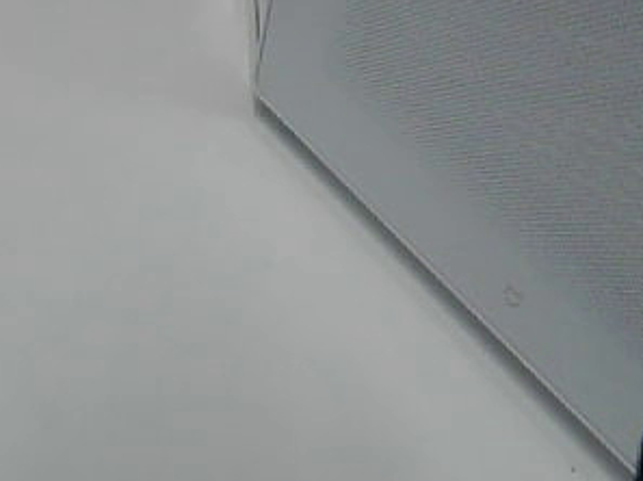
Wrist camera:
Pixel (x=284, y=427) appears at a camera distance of 16.5 inches.
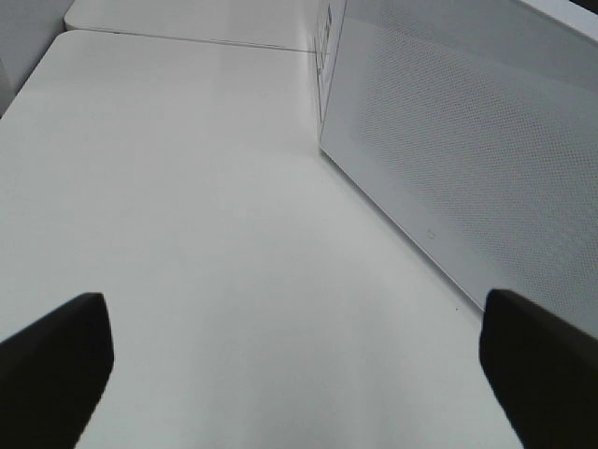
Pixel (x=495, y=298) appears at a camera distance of 4.5 inches.
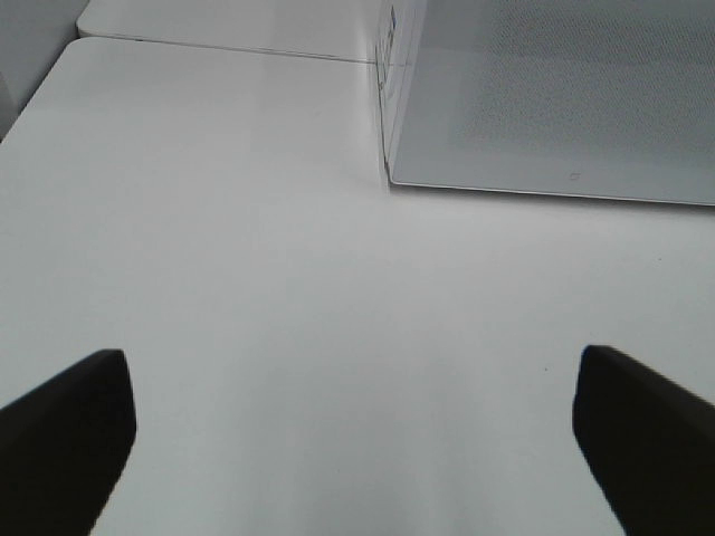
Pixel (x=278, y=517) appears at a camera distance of 12.9 inches.
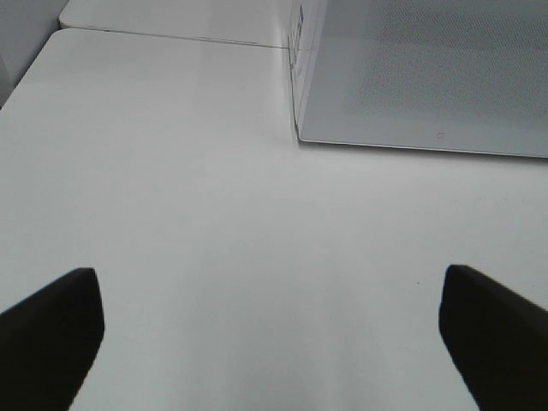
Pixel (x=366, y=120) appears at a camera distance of 20.0 inches.
